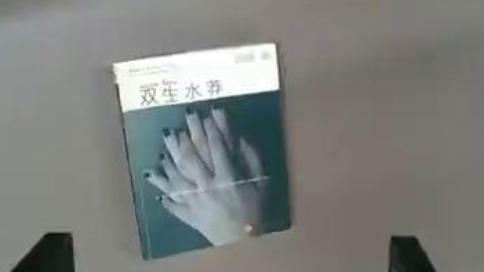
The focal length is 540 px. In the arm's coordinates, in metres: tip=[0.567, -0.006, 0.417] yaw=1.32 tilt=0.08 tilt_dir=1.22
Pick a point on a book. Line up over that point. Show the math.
Book: pixel (203, 127)
Going straight down, the gripper lands at: (229, 66)
Offset right in the image ≈ -0.027 m
Offset up in the image ≈ -0.063 m
Image right, in the arm's axes = (cos(yaw), sin(yaw)) = (cos(1.32), sin(1.32)) = (0.248, 0.969)
Image up, in the arm's axes = (-sin(yaw), cos(yaw)) = (-0.969, 0.248)
Move = offset right × image right + offset up × image up = -0.027 × (0.248, 0.969) + (-0.063) × (-0.969, 0.248) = (0.054, -0.042) m
Goal = tip + move = (0.567, -0.006) + (0.054, -0.042) = (0.621, -0.048) m
Distance to move = √(0.054² + (-0.042)²) = 0.068 m
Already lined up (within 0.02 m)? 0.068 ≥ 0.02, so no
